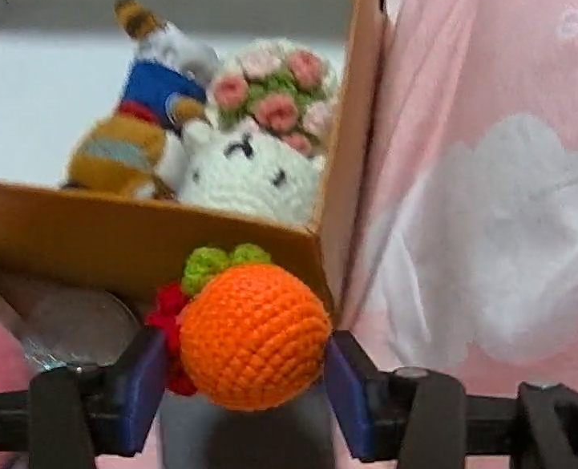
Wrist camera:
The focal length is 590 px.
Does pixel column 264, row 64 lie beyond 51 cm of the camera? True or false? False.
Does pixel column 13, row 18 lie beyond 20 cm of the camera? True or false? True.
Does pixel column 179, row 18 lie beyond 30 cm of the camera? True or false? True.
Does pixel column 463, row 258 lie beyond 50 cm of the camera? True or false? False.
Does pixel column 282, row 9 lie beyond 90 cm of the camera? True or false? False.
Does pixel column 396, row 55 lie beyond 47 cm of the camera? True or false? False.
